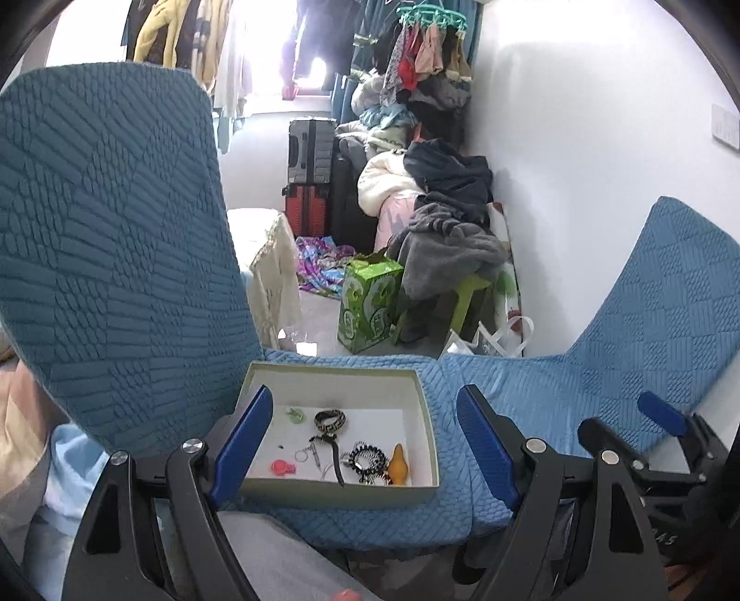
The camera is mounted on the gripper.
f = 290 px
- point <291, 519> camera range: 29.8 centimetres
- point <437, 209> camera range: 94.9 centimetres
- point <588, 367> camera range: 51.7 centimetres
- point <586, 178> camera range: 58.3 centimetres
